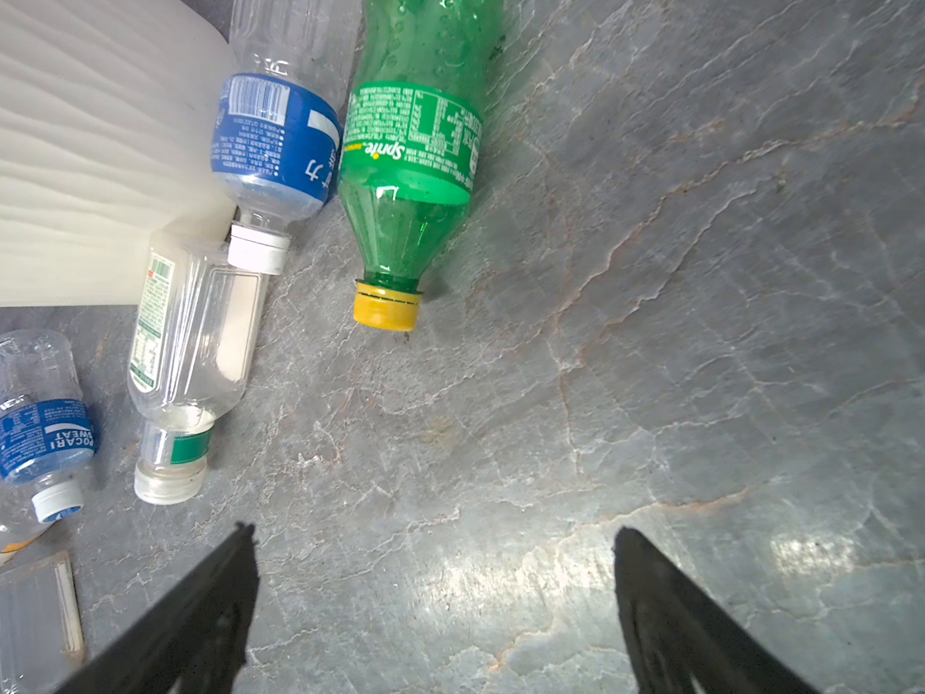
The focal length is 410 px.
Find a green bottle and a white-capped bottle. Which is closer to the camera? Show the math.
Green bottle: at (434, 5), depth ≈ 16.6 cm
White-capped bottle: at (201, 306), depth ≈ 23.9 cm
Comparison: 16.6 < 23.9
Answer: green bottle
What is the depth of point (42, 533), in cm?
40.7
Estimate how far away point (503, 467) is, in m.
0.199
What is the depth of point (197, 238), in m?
0.283
